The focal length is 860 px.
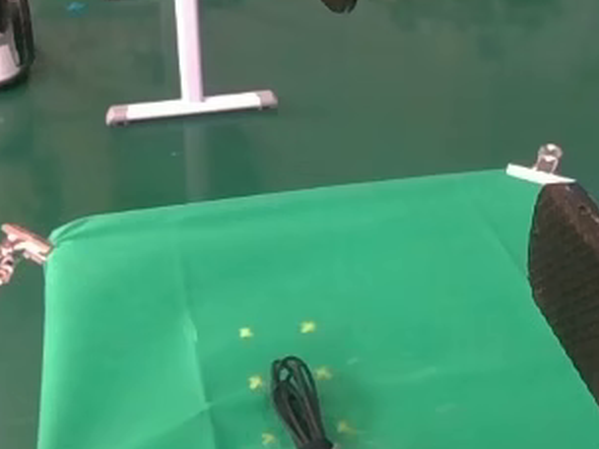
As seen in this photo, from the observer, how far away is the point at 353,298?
0.875m

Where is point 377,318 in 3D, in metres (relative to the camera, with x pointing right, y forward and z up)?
(0.072, 0.852, -0.089)

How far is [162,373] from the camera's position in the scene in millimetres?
781

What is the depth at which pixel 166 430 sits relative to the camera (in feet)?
2.394

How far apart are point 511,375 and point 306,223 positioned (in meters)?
0.283

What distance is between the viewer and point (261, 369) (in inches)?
31.11

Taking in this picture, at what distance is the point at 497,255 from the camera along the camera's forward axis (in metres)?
0.938

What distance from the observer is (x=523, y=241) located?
96.0cm

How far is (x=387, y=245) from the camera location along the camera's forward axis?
943 mm

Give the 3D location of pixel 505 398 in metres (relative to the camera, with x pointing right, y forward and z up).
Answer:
(0.175, 0.778, -0.149)

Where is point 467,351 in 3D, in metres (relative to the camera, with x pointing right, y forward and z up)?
(0.152, 0.822, -0.116)

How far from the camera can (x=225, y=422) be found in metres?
0.741

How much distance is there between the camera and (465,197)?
102.0cm
